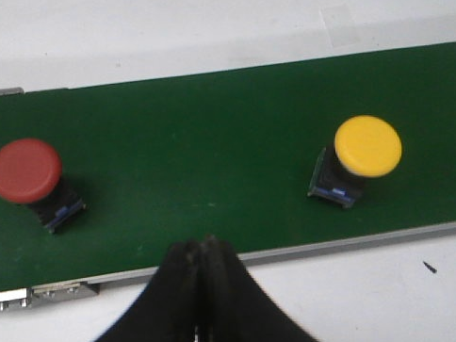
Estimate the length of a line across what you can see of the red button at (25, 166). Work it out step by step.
True span ≈ 3.9 cm
Endpoints: (25, 138), (25, 203)
Apparent span = 203 - 138 = 65 px
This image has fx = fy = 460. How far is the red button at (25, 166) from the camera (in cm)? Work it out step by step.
Distance = focal length · true span / apparent span = 460 · 3.9 / 65 = 27.6 cm
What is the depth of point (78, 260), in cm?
31.3
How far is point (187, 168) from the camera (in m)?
0.34
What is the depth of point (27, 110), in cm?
35.1
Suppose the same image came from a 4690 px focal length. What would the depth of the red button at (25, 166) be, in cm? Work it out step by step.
Distance = focal length · true span / apparent span = 4690 · 3.9 / 65 = 281.4 cm
